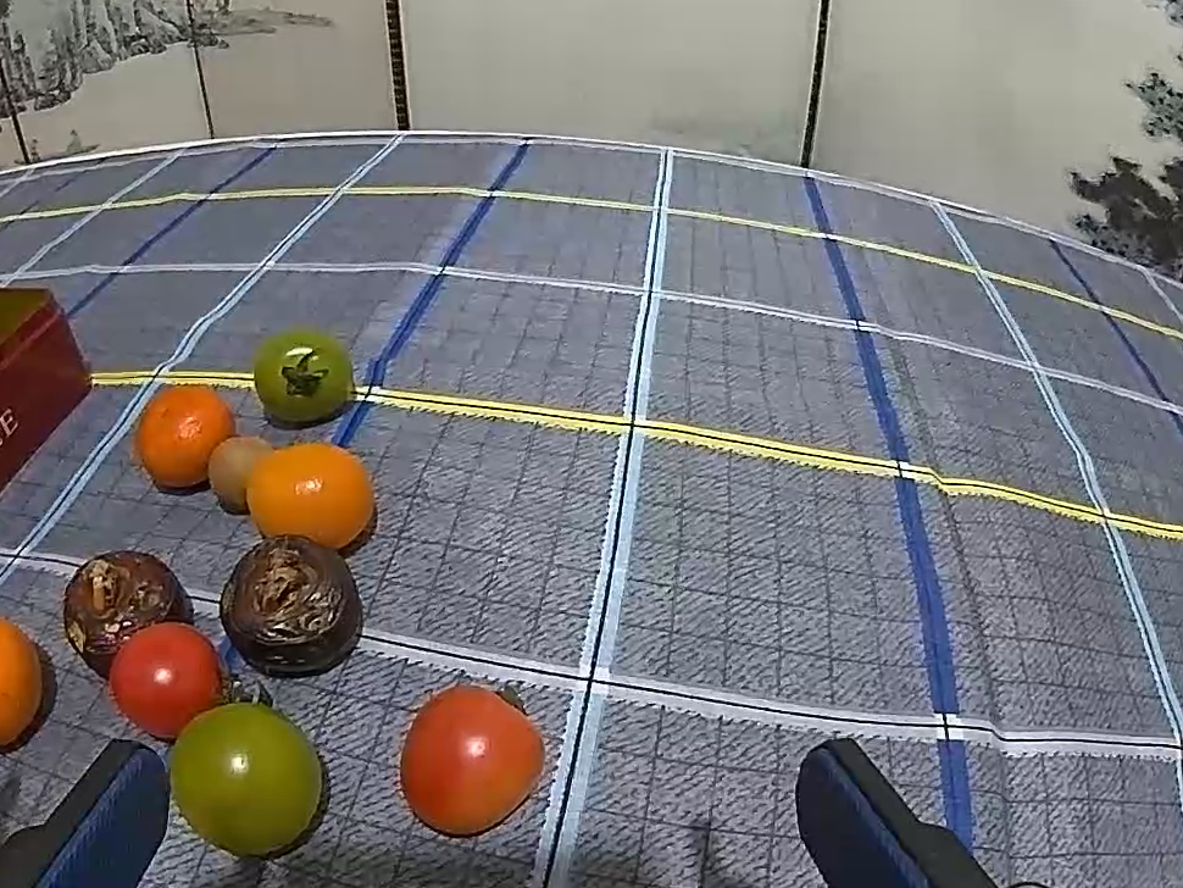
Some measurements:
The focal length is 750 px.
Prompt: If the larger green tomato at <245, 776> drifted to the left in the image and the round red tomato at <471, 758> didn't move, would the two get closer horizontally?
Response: no

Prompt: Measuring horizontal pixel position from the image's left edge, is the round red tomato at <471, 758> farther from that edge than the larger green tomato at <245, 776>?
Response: yes

